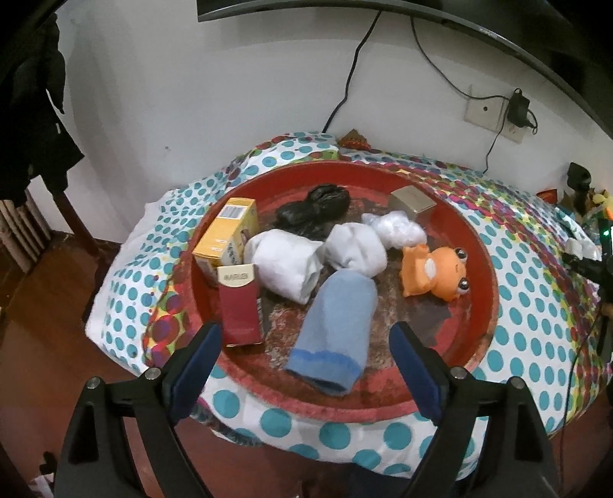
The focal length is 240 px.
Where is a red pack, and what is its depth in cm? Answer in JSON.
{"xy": [239, 303], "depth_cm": 17.0}
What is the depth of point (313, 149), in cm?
38.9
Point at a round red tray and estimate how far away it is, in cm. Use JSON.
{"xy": [482, 268], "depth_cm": 20.7}
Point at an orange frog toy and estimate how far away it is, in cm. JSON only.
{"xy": [434, 274], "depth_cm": 19.4}
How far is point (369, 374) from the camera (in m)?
0.173
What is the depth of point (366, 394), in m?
0.161
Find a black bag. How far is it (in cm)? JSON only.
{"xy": [313, 208], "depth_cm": 27.3}
